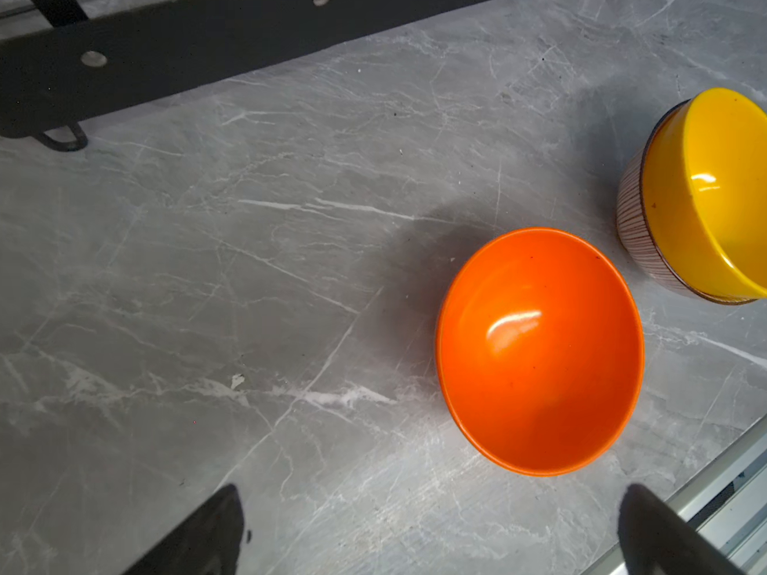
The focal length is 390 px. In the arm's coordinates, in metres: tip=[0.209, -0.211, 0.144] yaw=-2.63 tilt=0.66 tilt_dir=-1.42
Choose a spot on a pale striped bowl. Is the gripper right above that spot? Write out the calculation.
Pale striped bowl: at (635, 215)
Where the gripper would land: (375, 414)
Offset right in the image ~ 0.137 m
Offset up in the image ~ 0.103 m
Image right, in the arm's axes = (cos(yaw), sin(yaw)) = (cos(-2.63), sin(-2.63)) = (-0.872, -0.490)
Image up, in the arm's axes = (-sin(yaw), cos(yaw)) = (0.490, -0.872)
Move = offset right * image right + offset up * image up = 0.137 * (-0.872, -0.490) + 0.103 * (0.490, -0.872) = (-0.069, -0.157) m
New position = tip + move = (0.209, -0.211) + (-0.069, -0.157) = (0.140, -0.368) m
Distance to move = sqrt((-0.069)**2 + (-0.157)**2) = 0.171 m
Lined up (within 0.02 m)? 0.171 >= 0.02, so no
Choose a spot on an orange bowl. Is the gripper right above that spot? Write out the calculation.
Orange bowl: at (540, 352)
Where the gripper would land: (375, 414)
Offset right in the image ~ 0.095 m
Offset up in the image ~ 0.032 m
Image right, in the arm's axes = (cos(yaw), sin(yaw)) = (cos(-2.63), sin(-2.63)) = (-0.872, -0.490)
Image up, in the arm's axes = (-sin(yaw), cos(yaw)) = (0.490, -0.872)
Move = offset right * image right + offset up * image up = 0.095 * (-0.872, -0.490) + 0.032 * (0.490, -0.872) = (-0.067, -0.074) m
New position = tip + move = (0.209, -0.211) + (-0.067, -0.074) = (0.142, -0.285) m
Distance to move = sqrt((-0.067)**2 + (-0.074)**2) = 0.100 m
Lined up (within 0.02 m)? 0.100 >= 0.02, so no
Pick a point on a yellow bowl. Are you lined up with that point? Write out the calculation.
Yellow bowl: at (727, 193)
Where the gripper would land: (375, 414)
Offset right in the image ~ 0.217 m
Offset up in the image ~ 0.126 m
Image right, in the arm's axes = (cos(yaw), sin(yaw)) = (cos(-2.63), sin(-2.63)) = (-0.872, -0.490)
Image up, in the arm's axes = (-sin(yaw), cos(yaw)) = (0.490, -0.872)
Move = offset right * image right + offset up * image up = 0.217 * (-0.872, -0.490) + 0.126 * (0.490, -0.872) = (-0.127, -0.216) m
New position = tip + move = (0.209, -0.211) + (-0.127, -0.216) = (0.082, -0.427) m
Distance to move = sqrt((-0.127)**2 + (-0.216)**2) = 0.251 m
Lined up (within 0.02 m)? 0.251 >= 0.02, so no
